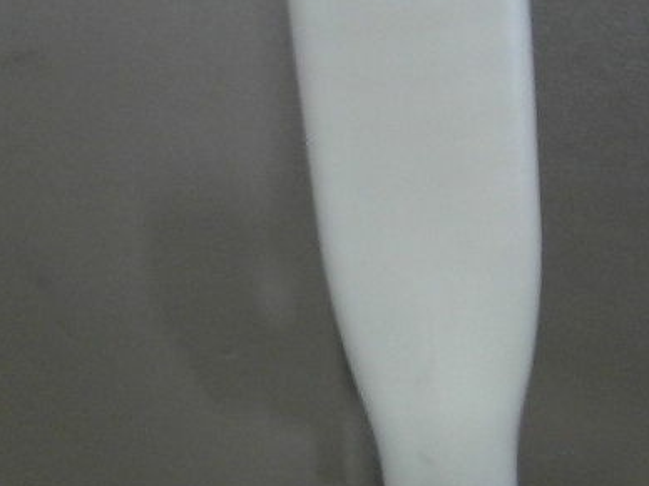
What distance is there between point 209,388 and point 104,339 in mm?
31

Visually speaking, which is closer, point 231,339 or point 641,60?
point 641,60

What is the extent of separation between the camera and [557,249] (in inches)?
7.23

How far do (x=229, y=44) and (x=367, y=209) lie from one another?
0.180 ft

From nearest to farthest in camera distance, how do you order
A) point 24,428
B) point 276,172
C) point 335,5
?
point 335,5 → point 276,172 → point 24,428

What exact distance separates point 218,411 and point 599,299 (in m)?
0.10

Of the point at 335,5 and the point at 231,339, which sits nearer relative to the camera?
the point at 335,5

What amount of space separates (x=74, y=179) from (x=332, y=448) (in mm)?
97

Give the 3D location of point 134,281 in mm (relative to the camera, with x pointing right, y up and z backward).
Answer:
(-49, -10, -207)

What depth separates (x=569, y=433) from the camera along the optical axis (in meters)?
0.19

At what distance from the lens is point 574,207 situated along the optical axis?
0.593 ft

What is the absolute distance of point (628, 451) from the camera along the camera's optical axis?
7.45 inches

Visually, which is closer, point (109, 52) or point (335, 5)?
point (335, 5)

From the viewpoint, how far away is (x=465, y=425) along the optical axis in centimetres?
17.7

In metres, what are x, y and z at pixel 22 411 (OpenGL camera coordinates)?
(-0.083, -0.047, -0.221)

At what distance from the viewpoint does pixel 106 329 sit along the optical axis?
211mm

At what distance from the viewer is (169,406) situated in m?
0.21

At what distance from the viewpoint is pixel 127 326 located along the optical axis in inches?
8.27

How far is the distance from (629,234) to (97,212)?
0.439 ft

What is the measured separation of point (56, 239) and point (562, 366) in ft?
0.44

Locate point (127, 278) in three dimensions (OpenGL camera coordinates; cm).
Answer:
(-5.1, -0.9, -20.7)

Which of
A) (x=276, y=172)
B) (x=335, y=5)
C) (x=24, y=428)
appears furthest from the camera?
(x=24, y=428)

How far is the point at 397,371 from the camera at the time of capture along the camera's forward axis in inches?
6.99
